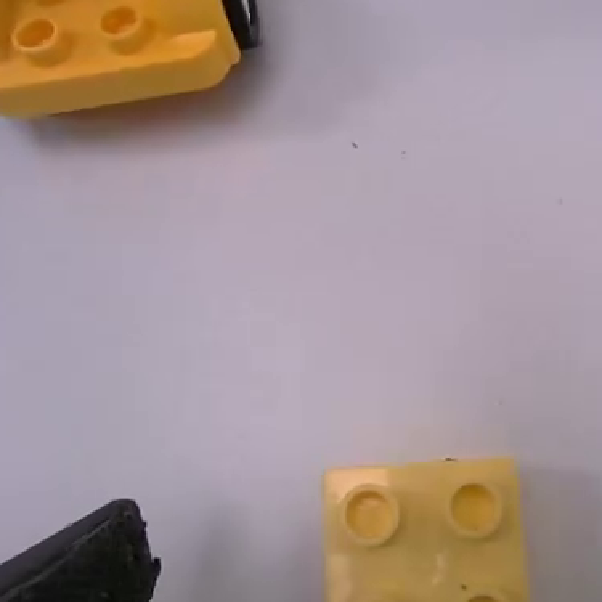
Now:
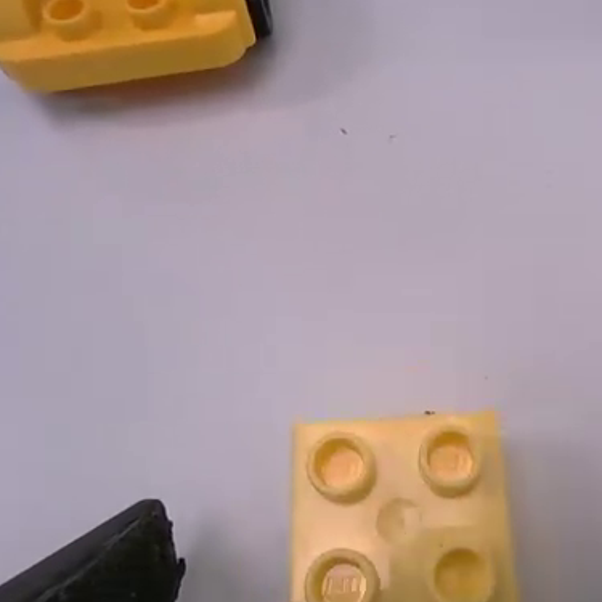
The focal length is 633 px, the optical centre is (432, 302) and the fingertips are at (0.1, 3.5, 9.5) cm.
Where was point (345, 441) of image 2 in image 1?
[374, 493]
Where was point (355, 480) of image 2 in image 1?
[384, 530]
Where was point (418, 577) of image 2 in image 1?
out of view
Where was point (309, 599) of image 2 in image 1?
out of view
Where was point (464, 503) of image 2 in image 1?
[486, 550]
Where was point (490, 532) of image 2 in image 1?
[511, 578]
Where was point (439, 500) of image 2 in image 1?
[462, 548]
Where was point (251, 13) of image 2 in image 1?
[233, 30]
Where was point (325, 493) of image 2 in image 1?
[356, 542]
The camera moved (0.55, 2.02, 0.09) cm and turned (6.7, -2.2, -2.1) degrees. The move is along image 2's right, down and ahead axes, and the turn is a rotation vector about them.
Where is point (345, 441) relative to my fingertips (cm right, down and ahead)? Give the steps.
Match in image 1: (374, 493)
Lens distortion: small
Without the rotation = (374, 493) rotated by (-6.7, 2.2, 2.1) degrees = (388, 574)
Shift in y = 574 − 441 = 133 px
Pixels from centre = 574 − 302 = 272 px
Depth = (focal length × move down − pixels from centre × move ahead) / shift = (633 × 2.02 − 272 × 0.09) / 133 = (1278.66 − 24.48) / 133 = 1254.18 / 133 = 9.4 cm
Right of the camera = (x − centre x) × depth / focal length = (345 − 432) × 9.4 / 633 = -1.3 cm
Down from the camera = (y − centre y) × depth / focal length = (441 − 302) × 9.4 / 633 = 2.1 cm
From the fingertips = (right, down, depth) − fingertips = (-1.3, 2.1, 9.4) − (0.1, 3.5, 9.5) = (-1.4, -1.4, -0.1) cm
Is that point where the fingertips would close? maybe
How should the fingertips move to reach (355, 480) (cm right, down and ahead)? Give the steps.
Match in image 1: (384, 530)
Lens distortion: small
Without the rotation = (384, 530) rotated by (-6.7, 2.2, 2.1) degrees = (396, 615)
Shift in y = 615 − 480 = 135 px
Pixels from centre = 615 − 302 = 313 px
Depth = (focal length × move down − pixels from centre × move ahead) / shift = (633 × 2.02 − 313 × 0.09) / 135 = (1278.66 − 28.17) / 135 = 1250.49 / 135 = 9.3 cm
Right of the camera = (x − centre x) × depth / focal length = (355 − 432) × 9.3 / 633 = -1.1 cm
Down from the camera = (y − centre y) × depth / focal length = (480 − 302) × 9.3 / 633 = 2.6 cm
From the fingertips = (right, down, depth) − fingertips = (-1.1, 2.6, 9.3) − (0.1, 3.5, 9.5) = (-1.2, -0.9, -0.2) cm
Is that point where the fingertips would close? yes
